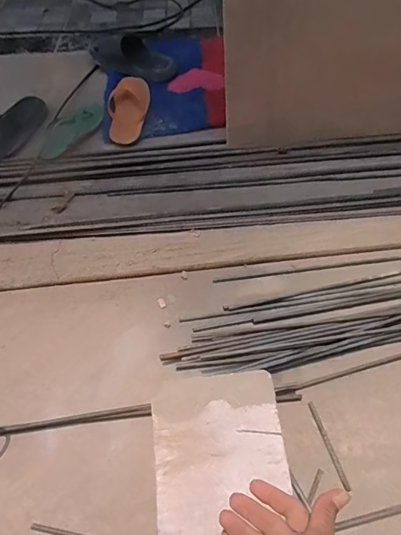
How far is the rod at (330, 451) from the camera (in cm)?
59.5
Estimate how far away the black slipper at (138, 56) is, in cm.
114.1
